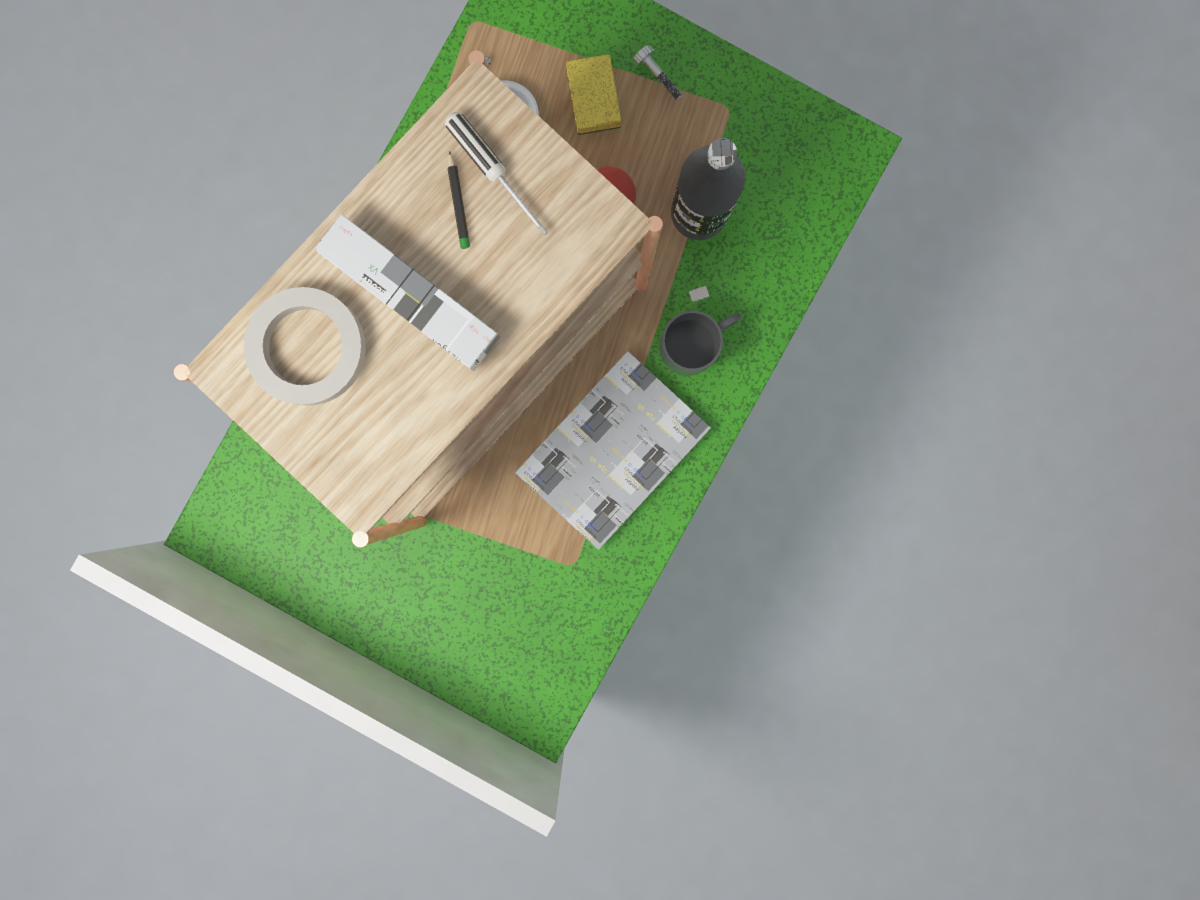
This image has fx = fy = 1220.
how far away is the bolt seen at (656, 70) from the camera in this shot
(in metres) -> It's 1.59 metres away.
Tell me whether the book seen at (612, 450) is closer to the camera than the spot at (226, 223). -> yes
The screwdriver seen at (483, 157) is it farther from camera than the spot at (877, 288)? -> no
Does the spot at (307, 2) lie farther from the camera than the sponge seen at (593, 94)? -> yes
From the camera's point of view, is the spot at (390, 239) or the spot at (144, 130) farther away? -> the spot at (144, 130)
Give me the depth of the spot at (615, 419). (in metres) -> 1.57 metres from the camera.
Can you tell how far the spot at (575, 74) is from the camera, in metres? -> 1.57 metres from the camera.
